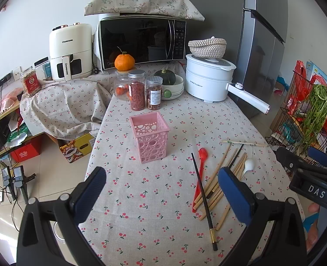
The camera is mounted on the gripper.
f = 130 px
Operator: Determine the distance from the spot at (183, 120) to the pink perforated utensil holder at pixel (150, 136).
Options: 40.1 cm | 22.3 cm | 72.2 cm
Robot: 22.3 cm
Operator: Determine the distance from the red spoon at pixel (201, 167) to the white electric pot at pixel (209, 78).
Options: 16.3 cm | 35.7 cm
Robot: 35.7 cm
Operator: Determine the distance from the air fryer at pixel (69, 52) to the microwave at pixel (141, 43).
Options: 35.0 cm | 19.7 cm
Robot: 35.0 cm
Operator: Determine the distance from the white spoon at pixel (248, 165) to the spot at (163, 181).
Options: 12.5 cm | 24.0 cm
Robot: 24.0 cm
